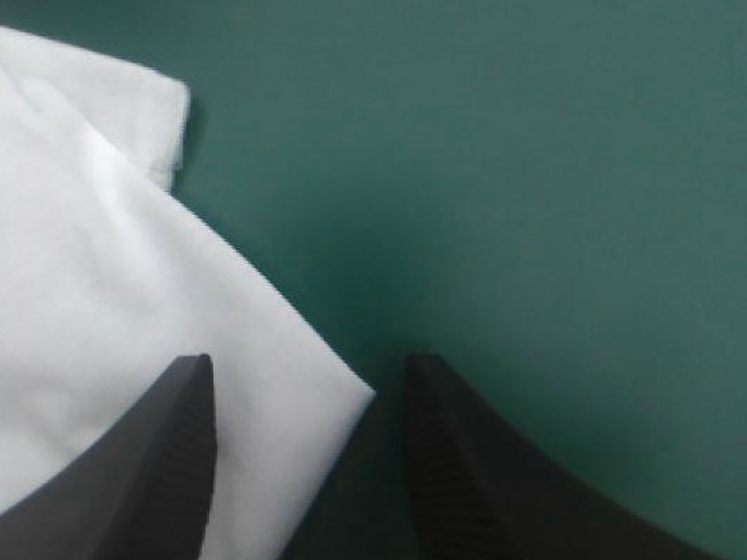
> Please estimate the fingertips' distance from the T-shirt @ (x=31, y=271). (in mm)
57 mm
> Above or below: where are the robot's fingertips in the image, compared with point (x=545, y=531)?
above
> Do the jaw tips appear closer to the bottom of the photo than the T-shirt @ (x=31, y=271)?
yes
